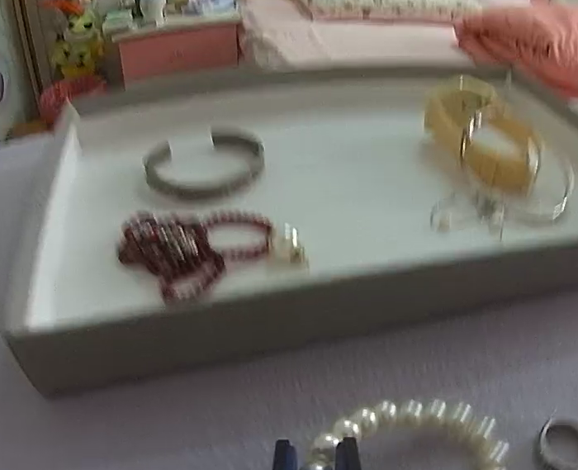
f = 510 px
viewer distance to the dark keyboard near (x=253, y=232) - no dark keyboard visible
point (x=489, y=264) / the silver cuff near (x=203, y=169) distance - 0.17 meters
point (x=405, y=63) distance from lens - 0.35 meters
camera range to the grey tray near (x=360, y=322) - 0.18 meters
